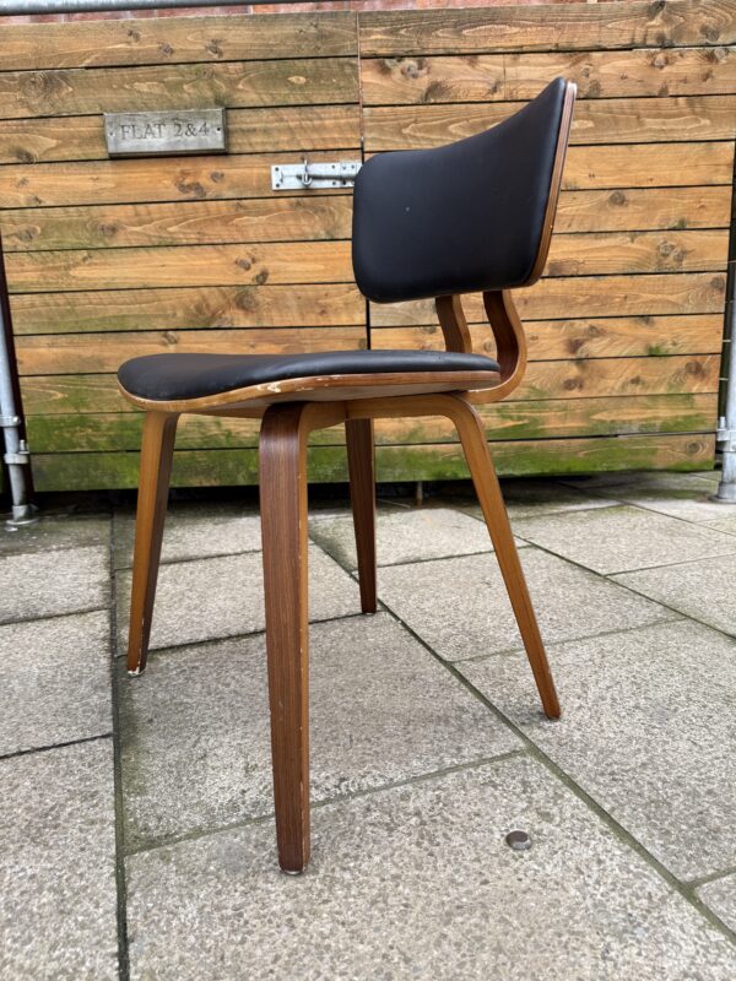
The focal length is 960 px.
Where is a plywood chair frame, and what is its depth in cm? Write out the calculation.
Location: (288, 508)
Endpoints: (282, 863), (571, 91)
Size in pixels = sqrt((571 - 282)^2 + (863 - 91)^2) = 824 px
True size: about 84.7 cm
Depth = focal length * true size / size in pixels = 960 * 84.7 / 824 = 98.7 cm
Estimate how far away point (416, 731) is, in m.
1.13
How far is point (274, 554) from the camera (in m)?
0.96
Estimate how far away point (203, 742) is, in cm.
112.7
